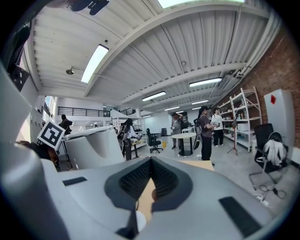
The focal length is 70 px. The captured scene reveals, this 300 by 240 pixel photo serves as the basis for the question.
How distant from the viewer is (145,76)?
86.61 inches

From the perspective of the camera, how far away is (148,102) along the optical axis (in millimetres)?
4762

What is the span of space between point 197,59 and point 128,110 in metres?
5.944

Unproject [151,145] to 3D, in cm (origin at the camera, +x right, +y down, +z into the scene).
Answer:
(6.3, 119.3, 326.0)

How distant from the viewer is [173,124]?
315.3cm

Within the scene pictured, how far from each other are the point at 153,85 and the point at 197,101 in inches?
137.39

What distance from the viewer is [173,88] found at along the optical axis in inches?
125.72

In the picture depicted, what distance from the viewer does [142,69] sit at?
1.875 m

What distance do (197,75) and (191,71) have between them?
243 mm

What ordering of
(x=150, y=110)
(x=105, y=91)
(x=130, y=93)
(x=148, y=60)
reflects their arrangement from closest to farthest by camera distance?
(x=148, y=60) → (x=105, y=91) → (x=130, y=93) → (x=150, y=110)

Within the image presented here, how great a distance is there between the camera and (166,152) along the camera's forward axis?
2.996m

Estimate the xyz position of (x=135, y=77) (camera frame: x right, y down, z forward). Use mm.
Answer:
(-466, -1403, 2185)

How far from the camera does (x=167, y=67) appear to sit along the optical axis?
186.3 centimetres

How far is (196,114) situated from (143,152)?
4421mm

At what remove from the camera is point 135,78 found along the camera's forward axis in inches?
88.99

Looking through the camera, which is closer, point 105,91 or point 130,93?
point 105,91

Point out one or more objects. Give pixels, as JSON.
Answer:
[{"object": "toilet", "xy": [93, 147]}]

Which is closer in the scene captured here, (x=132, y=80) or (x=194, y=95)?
(x=132, y=80)
